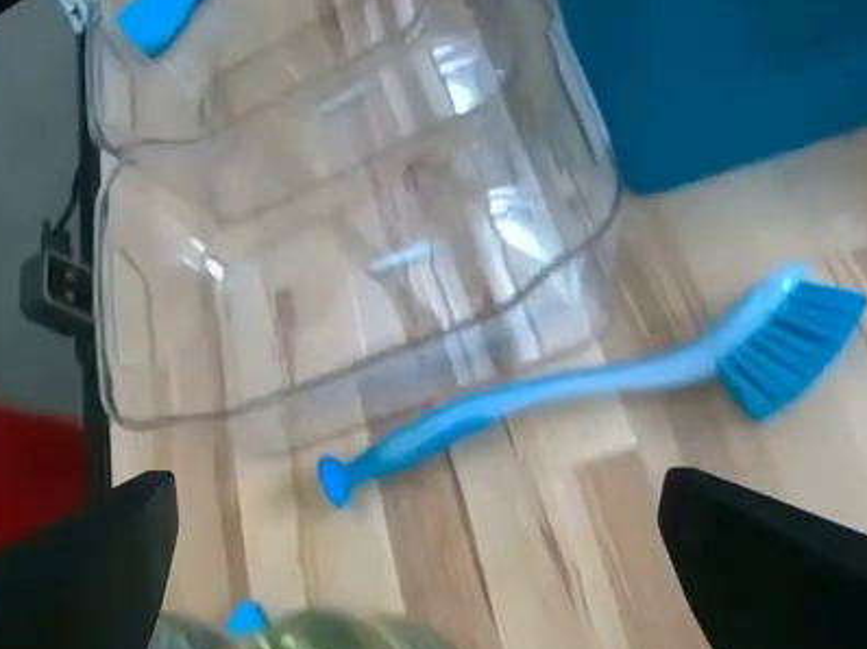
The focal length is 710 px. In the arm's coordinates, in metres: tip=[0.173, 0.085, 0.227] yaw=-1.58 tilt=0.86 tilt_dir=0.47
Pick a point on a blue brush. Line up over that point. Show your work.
Blue brush: pixel (774, 343)
Spot straight below the gripper: (647, 595)
Gap right in the image ≈ 0.068 m
Gap up in the image ≈ 0.100 m
Image right, in the arm's axes = (cos(yaw), sin(yaw)) = (cos(-1.58), sin(-1.58)) = (-0.009, -1.000)
Image up, in the arm's axes = (-sin(yaw), cos(yaw)) = (1.000, -0.009)
Move = gap right * image right + gap up * image up = 0.068 * (-0.009, -1.000) + 0.100 * (1.000, -0.009) = (0.099, -0.069) m
Goal = tip + move = (0.173, 0.085) + (0.099, -0.069) = (0.272, 0.016) m
Distance to move = sqrt(0.099^2 + (-0.069)^2) = 0.121 m
Lined up to begin with (within 0.02 m)? 0.121 >= 0.02, so no
